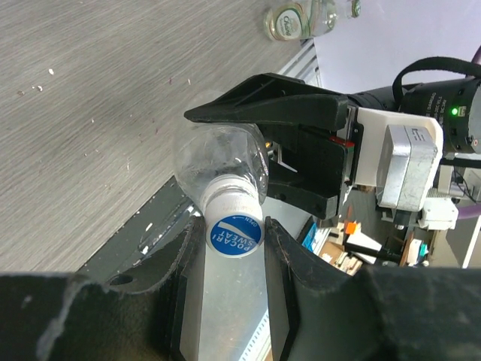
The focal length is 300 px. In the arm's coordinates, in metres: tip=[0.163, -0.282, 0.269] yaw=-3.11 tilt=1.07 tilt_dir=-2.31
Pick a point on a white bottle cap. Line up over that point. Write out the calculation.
White bottle cap: pixel (233, 212)
Spot straight below the gripper: (43, 170)
Error right in the image ≈ -0.012 m, ignoring height (the point only appears right of the landing spot because of the viewpoint)
Error up in the image ≈ 0.007 m, ignoring height (the point only appears below the landing spot because of the viewpoint)
Image right, in the arm's axes = (cos(yaw), sin(yaw)) = (cos(-3.11), sin(-3.11)) = (-1.000, -0.032)
Image up, in the arm's axes = (-sin(yaw), cos(yaw)) = (0.032, -1.000)
Move = error right × image right + error up × image up = -0.012 × (-1.000, -0.032) + 0.007 × (0.032, -1.000) = (0.012, -0.007) m
Target = tip + move = (0.163, -0.282) + (0.012, -0.007) = (0.175, -0.289) m
Distance to move = √(0.012² + (-0.007)²) = 0.014 m
Lined up already (within 0.02 m)? 0.014 < 0.02, so yes
